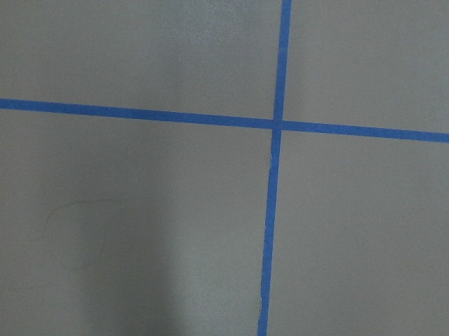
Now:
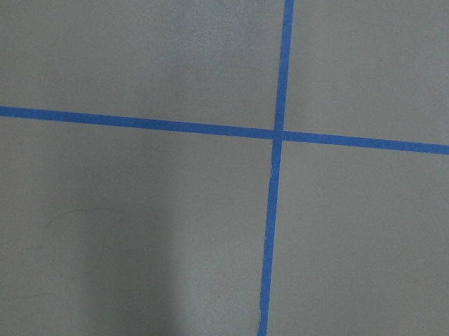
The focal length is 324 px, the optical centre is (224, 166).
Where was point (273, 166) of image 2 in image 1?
[272, 155]
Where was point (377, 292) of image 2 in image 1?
[377, 280]
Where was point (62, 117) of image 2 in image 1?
[61, 109]
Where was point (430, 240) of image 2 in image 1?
[429, 228]
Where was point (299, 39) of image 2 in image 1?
[298, 28]
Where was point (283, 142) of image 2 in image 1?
[283, 132]
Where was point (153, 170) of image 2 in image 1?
[154, 161]
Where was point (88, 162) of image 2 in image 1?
[88, 153]
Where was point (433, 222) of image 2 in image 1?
[433, 210]
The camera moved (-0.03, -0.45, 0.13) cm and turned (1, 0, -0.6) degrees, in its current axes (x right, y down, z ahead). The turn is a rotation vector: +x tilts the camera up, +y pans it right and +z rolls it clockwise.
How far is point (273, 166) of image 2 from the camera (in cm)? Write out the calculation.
Same point in image 1: (272, 155)
Lens distortion: small
Without the rotation = (272, 155) rotated by (-1, 0, 0.6) degrees = (272, 161)
Parallax in y = 161 - 166 = -5 px, too small to triangulate
Depth by eye ~ 34.4 cm
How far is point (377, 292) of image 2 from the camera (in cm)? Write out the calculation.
Same point in image 1: (377, 280)
Lens distortion: small
Without the rotation = (377, 280) rotated by (-1, 0, 0.6) degrees = (377, 288)
Parallax in y = 288 - 292 = -4 px, too small to triangulate
Depth by eye ~ 35.4 cm
